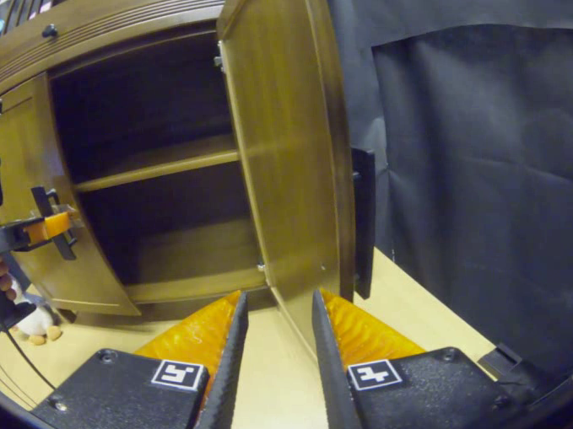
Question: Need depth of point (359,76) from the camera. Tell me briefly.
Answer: The camera is 923 mm from point (359,76).

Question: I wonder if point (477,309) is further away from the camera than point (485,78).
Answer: yes

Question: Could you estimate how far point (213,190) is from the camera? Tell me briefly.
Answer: 715 mm, roughly.

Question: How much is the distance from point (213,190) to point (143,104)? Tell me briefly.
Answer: It comes to 320 mm.

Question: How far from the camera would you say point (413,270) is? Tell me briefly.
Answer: Approximately 1041 mm.

